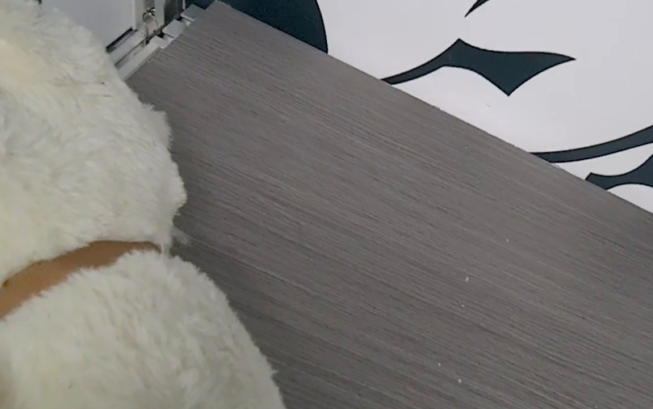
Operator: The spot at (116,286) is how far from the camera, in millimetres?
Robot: Roughly 203 millimetres.
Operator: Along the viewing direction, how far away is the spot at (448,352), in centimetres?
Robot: About 32.9 centimetres from the camera.
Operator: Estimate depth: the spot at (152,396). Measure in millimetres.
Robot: Looks like 181 millimetres.
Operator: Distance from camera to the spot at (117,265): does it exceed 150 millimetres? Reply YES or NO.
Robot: YES
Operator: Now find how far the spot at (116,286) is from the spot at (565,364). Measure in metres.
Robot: approx 0.282 metres
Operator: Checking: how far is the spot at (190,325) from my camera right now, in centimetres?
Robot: 20.8 centimetres from the camera.
